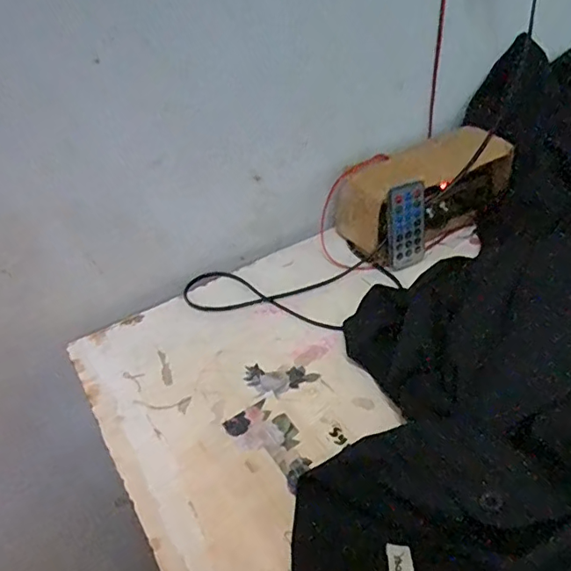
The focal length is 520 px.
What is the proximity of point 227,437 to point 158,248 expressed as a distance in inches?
7.86

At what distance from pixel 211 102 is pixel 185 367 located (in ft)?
0.750

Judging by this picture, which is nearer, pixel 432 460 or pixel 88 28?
pixel 88 28

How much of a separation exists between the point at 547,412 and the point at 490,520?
0.077 metres

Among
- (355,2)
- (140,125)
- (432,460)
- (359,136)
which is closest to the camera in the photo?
(432,460)

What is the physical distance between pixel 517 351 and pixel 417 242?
194 mm

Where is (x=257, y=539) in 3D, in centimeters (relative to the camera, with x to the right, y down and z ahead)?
(-1.8, 16.7, 34.2)

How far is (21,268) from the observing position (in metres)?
0.443

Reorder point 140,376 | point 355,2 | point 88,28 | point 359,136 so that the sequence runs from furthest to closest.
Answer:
point 359,136, point 355,2, point 140,376, point 88,28

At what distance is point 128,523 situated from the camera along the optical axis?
0.644 m

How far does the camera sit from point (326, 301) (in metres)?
0.512

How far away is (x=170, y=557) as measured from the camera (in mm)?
341

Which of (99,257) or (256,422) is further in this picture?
(99,257)

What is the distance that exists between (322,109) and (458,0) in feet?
0.597

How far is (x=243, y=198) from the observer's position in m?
0.528

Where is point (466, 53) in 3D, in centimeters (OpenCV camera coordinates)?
(19.8, -25.4, 57.2)

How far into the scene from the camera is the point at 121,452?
399mm

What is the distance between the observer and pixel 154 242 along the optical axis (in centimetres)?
49.8

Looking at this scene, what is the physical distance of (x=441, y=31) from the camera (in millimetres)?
545

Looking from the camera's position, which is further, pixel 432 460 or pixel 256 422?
pixel 256 422

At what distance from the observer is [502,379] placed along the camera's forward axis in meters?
0.351

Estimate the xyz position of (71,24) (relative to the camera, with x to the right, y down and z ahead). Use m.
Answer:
(-0.100, -0.122, 0.244)

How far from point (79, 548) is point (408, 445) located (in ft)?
1.557
